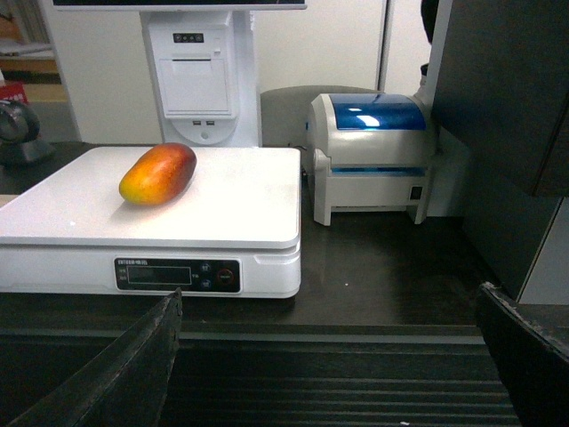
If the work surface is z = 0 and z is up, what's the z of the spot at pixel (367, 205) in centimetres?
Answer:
3.6 centimeters.
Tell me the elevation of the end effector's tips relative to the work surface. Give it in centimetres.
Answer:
21.7 centimeters.
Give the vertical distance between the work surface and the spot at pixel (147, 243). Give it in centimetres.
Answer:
8.4 centimeters.
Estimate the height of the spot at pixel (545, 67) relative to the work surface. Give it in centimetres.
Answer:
25.4 centimeters.
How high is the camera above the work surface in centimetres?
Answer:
28.8 centimeters.
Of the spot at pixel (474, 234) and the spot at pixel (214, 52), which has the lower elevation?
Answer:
The spot at pixel (474, 234).
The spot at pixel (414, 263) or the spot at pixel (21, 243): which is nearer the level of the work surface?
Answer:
The spot at pixel (414, 263).
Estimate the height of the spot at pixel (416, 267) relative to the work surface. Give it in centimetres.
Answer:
0.0 centimeters.
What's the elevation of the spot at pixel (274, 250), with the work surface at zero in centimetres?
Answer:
7.4 centimeters.
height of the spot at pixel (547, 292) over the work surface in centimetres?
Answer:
2.4 centimeters.
